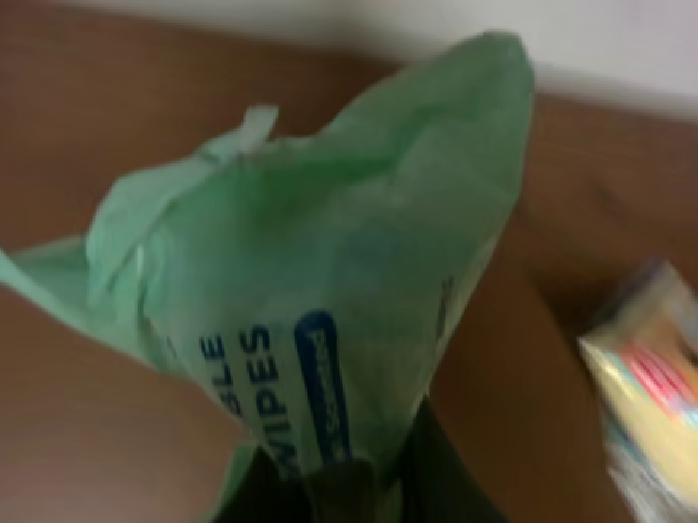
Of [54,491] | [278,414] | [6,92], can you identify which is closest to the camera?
[278,414]

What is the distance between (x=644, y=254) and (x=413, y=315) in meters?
0.298

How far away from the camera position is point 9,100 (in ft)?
0.704

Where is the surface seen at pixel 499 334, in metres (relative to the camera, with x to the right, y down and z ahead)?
(0.085, 0.042, 0.268)

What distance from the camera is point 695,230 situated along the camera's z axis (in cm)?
32.5

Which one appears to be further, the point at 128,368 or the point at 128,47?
the point at 128,47

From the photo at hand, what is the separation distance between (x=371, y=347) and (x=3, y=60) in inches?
9.75

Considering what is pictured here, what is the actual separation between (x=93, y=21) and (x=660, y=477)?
380 millimetres

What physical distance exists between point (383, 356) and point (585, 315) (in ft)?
0.844

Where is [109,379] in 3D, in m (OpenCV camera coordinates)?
(-0.106, 0.053, 0.207)

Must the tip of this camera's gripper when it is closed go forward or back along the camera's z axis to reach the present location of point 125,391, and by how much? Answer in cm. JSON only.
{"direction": "forward", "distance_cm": 11.3}

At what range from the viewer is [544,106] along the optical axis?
12.11 inches

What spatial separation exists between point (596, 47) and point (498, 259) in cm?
15.9

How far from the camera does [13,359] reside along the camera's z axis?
19.7 cm

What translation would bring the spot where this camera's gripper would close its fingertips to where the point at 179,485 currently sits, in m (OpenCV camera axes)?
(-0.073, 0.065, 0.112)

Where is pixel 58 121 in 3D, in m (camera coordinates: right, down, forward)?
(-0.138, -0.067, 0.219)

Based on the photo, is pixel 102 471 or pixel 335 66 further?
pixel 335 66

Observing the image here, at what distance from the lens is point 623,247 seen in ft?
0.998

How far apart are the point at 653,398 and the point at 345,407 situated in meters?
0.248

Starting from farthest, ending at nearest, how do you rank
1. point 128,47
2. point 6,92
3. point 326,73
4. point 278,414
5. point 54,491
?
point 326,73 → point 128,47 → point 6,92 → point 54,491 → point 278,414

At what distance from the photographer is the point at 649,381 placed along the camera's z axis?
0.813 feet

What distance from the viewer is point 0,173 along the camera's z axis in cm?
20.8

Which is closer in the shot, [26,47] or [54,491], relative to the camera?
[54,491]

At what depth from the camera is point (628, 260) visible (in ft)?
0.995

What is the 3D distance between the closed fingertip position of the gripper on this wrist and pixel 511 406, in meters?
0.196

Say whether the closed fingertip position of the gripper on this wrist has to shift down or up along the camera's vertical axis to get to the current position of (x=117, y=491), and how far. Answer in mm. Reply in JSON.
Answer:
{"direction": "down", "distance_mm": 65}

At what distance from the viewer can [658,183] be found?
1.059ft
